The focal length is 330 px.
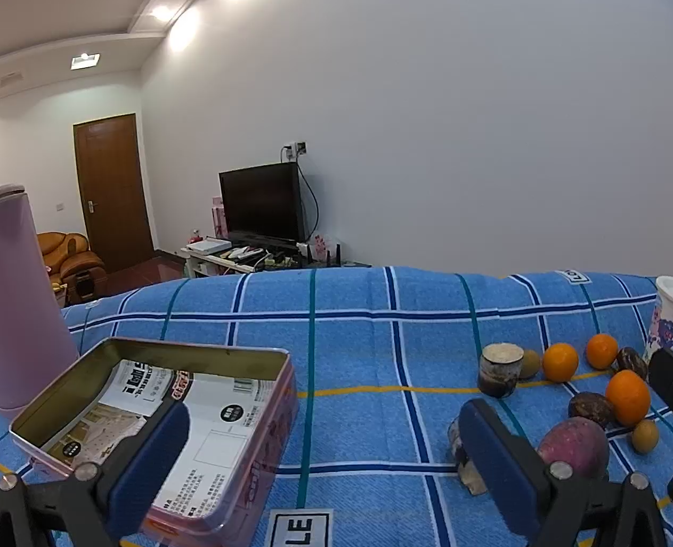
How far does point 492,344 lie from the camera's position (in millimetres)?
255

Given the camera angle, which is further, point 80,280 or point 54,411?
point 80,280

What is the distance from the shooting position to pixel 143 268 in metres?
3.619

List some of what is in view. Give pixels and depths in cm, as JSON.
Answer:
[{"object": "open tin", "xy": [247, 456], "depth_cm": 14.4}]

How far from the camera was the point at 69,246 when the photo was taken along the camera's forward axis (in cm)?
266.0

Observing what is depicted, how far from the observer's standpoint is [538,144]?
959 mm

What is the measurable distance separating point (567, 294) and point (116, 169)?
4639 mm

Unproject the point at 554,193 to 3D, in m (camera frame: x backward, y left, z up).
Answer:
(-0.974, -0.792, 0.311)

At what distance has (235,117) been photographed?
6.904ft

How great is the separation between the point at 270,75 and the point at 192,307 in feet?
6.392

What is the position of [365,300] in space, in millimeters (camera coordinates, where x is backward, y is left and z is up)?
(-317, -28, -27)

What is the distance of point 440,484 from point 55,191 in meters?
4.575

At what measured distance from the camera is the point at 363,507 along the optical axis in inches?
5.86

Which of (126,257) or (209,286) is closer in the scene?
(209,286)

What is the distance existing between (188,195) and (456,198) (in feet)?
8.544

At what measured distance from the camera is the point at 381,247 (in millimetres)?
1585

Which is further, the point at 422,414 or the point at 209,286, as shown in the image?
the point at 209,286

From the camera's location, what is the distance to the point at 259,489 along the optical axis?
0.496 ft
